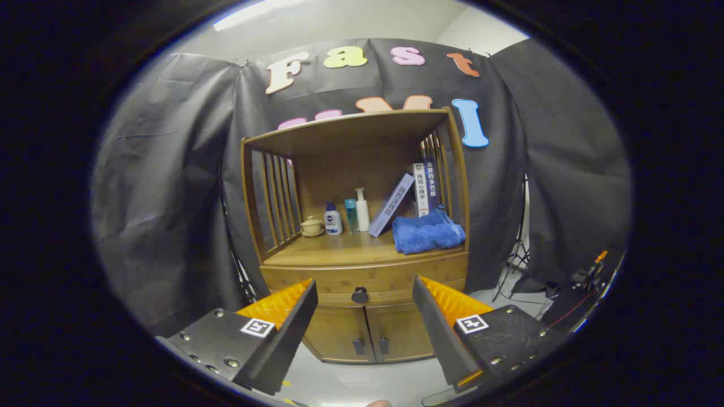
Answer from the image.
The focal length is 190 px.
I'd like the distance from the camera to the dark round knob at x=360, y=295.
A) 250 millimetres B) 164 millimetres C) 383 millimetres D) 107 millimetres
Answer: C
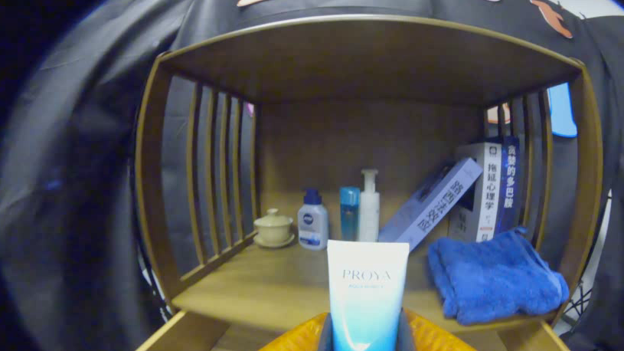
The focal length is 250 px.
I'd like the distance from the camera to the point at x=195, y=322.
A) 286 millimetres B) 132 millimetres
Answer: A
